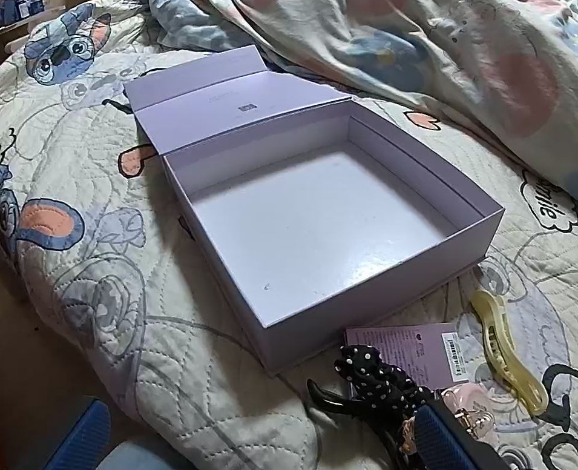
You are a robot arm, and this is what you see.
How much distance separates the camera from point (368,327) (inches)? 9.7 inches
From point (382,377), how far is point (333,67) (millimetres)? 519 millimetres
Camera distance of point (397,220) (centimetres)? 34.0 centimetres
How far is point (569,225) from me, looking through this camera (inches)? 14.5 inches
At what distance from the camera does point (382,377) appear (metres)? 0.189 metres
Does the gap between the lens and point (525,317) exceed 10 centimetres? Yes
